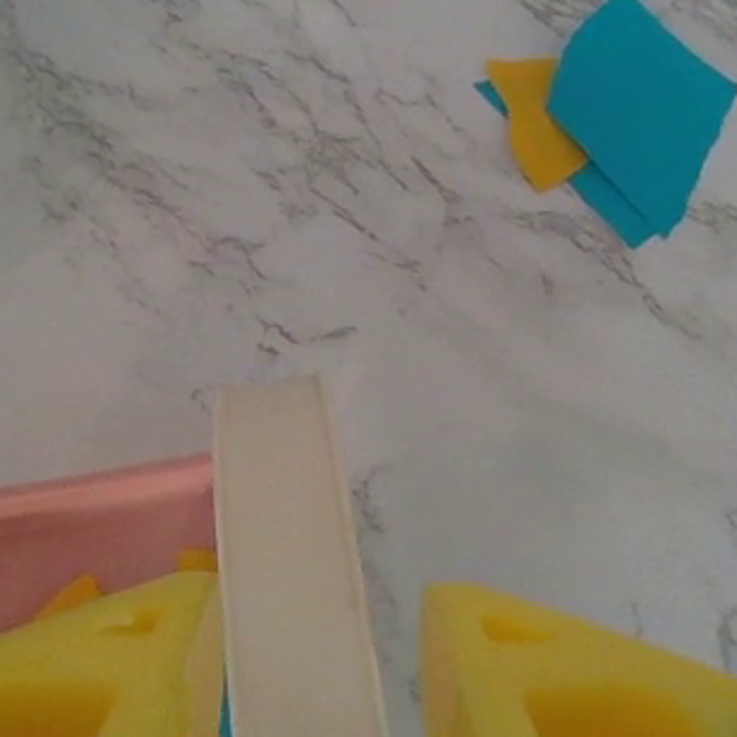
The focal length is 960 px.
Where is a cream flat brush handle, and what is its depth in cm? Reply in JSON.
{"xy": [296, 515], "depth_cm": 9.3}
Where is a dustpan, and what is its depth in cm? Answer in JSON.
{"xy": [6, 566], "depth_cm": 25.4}
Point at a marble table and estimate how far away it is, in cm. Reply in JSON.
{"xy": [272, 30], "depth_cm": 32.9}
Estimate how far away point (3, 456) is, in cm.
27.5
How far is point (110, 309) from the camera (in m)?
0.29
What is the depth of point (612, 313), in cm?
28.4
